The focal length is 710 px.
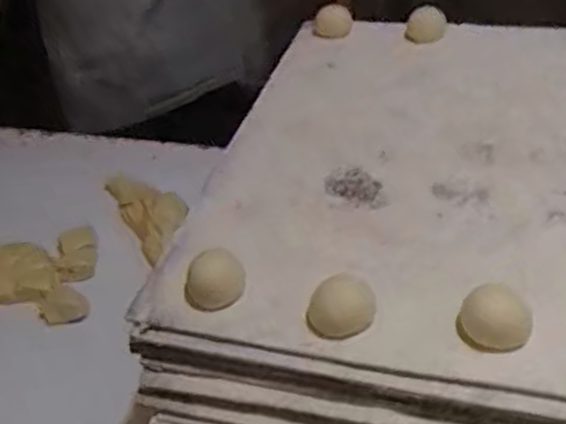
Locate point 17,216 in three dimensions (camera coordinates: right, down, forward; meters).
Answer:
(-0.420, 0.008, 1.111)

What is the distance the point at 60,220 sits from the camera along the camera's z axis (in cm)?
108.9

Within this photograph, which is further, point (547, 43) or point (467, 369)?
point (547, 43)

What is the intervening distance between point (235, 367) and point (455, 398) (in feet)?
0.53

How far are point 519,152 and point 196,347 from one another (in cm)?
36.7

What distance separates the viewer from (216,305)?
55.3 cm

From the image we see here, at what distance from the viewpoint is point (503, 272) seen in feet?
1.83

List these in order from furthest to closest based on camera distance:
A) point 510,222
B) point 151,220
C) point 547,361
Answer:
point 151,220, point 510,222, point 547,361

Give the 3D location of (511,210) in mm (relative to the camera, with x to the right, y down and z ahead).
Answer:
(200, -1, 622)

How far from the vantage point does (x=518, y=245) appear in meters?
0.58

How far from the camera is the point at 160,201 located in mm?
1030

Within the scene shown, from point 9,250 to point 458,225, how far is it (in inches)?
24.32

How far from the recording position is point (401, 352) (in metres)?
0.52

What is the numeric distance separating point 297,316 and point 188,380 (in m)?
0.10

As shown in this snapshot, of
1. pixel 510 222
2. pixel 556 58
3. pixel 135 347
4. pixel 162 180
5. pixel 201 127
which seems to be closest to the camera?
pixel 135 347

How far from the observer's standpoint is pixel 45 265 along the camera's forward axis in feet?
3.06

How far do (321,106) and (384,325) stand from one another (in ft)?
1.02

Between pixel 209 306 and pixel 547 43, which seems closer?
pixel 209 306

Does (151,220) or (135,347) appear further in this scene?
(151,220)

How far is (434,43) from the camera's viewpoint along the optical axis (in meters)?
0.91

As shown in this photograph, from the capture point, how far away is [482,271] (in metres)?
0.56

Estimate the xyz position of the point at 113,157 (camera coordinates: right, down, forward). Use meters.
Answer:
(-0.284, -0.092, 1.178)

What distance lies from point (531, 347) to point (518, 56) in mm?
435
